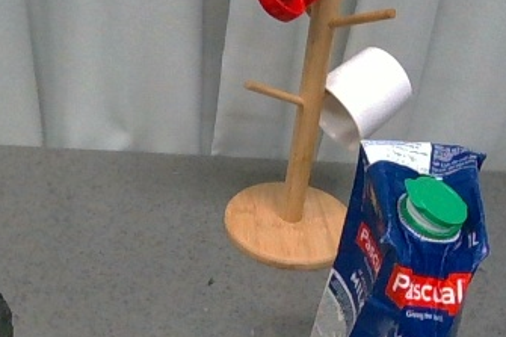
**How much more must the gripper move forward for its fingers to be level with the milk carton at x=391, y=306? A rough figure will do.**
15 cm

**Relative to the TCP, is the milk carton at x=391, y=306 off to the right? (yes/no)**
yes

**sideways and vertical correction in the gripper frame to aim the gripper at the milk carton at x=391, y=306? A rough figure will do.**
right by 8 cm, down by 12 cm

